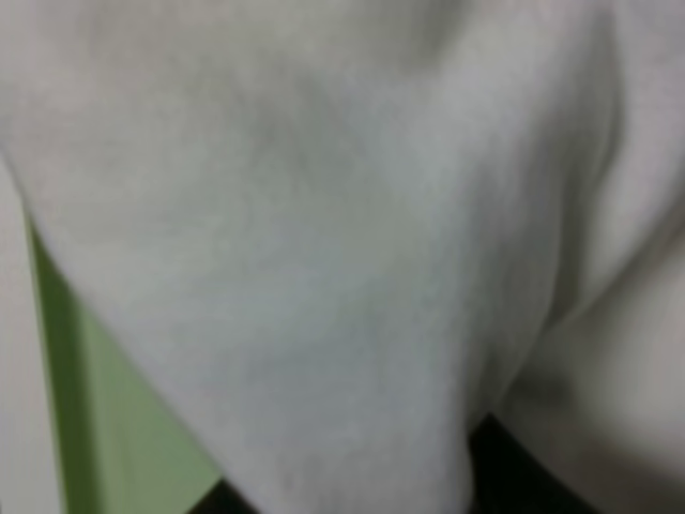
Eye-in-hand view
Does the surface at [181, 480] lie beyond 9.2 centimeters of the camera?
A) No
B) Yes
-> B
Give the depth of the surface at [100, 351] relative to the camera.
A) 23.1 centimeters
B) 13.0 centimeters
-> A
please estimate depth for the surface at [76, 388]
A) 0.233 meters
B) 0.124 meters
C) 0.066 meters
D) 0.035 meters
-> A
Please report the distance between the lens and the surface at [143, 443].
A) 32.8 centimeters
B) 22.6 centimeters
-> B
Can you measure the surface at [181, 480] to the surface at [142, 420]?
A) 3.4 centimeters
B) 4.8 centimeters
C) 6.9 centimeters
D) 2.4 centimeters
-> D
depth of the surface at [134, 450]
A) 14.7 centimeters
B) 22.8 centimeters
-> B
